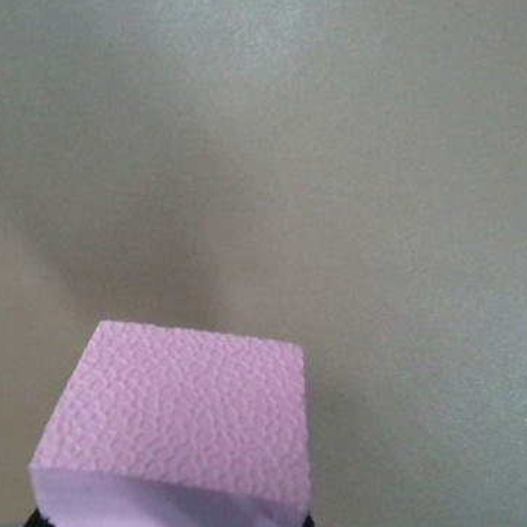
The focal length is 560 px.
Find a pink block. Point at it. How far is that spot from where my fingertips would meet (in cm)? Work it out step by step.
Where the fingertips would meet: at (178, 516), depth ≈ 16.4 cm
Pink block: at (169, 468), depth ≈ 11.8 cm
Ahead = object depth - fingertip depth = 11.8 - 16.4 = -4.6 cm
Right of the fingertips ≈ 0.1 cm
Down from the fingertips ≈ -2.8 cm
Distance = √(ahead² + right² + down²) = √((-4.6)² + 0.1² + (-2.8)²) = 5.4 cm
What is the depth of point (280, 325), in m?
0.257
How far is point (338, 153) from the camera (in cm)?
23.5
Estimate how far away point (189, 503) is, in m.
0.116
